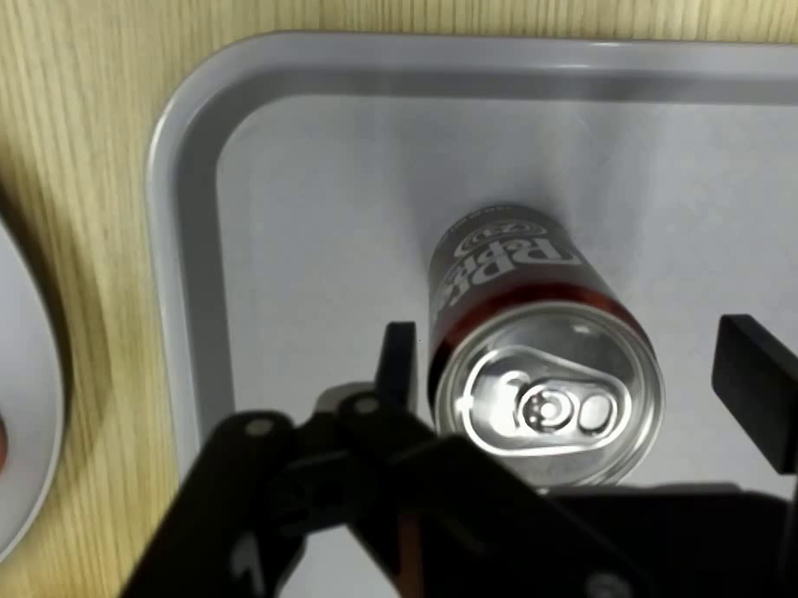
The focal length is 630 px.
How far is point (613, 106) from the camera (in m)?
0.228
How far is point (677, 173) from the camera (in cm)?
23.6
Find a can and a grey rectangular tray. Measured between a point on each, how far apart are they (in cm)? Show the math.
Can: pixel (546, 386), depth ≈ 14.7 cm
Grey rectangular tray: pixel (762, 177), depth ≈ 23.7 cm
Difference in the image plane ≈ 11.3 cm
Depth difference = 23.7 - 14.7 = 9.0 cm
Distance = √(difference in the image plane² + depth difference²) = √(11.3² + 9.0²) = 14.4 cm
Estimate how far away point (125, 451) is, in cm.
27.2
